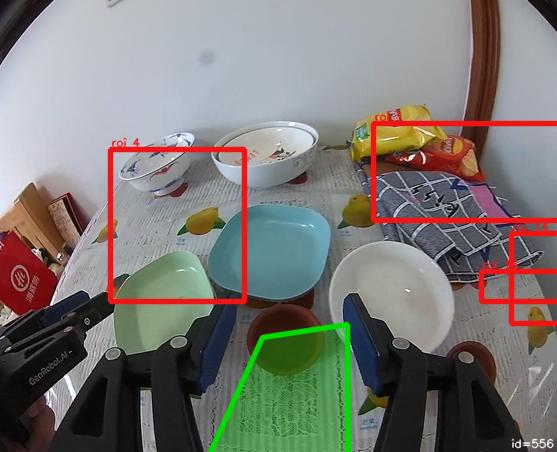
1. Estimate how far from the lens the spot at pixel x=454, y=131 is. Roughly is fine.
The spot at pixel x=454, y=131 sits about 46 centimetres away.
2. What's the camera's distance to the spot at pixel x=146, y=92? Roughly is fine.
The depth is 42 centimetres.
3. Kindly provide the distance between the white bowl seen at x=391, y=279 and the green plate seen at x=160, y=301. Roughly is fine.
Around 28 centimetres.
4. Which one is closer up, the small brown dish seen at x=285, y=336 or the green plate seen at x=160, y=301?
Looks like the small brown dish.
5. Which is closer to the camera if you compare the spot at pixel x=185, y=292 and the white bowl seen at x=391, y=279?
The white bowl seen at x=391, y=279 is nearer the lens.
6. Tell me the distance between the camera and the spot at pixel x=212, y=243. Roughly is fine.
It's roughly 33 centimetres from the lens.
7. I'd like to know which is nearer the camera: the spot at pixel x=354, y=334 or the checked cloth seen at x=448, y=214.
The spot at pixel x=354, y=334.
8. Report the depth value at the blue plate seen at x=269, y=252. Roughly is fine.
Depth: 30 centimetres.
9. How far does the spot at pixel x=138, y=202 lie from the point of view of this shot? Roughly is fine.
Around 45 centimetres.
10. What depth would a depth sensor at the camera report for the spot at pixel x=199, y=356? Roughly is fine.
Depth: 7 centimetres.
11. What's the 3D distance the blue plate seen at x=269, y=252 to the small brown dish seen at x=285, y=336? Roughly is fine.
Roughly 12 centimetres in a straight line.
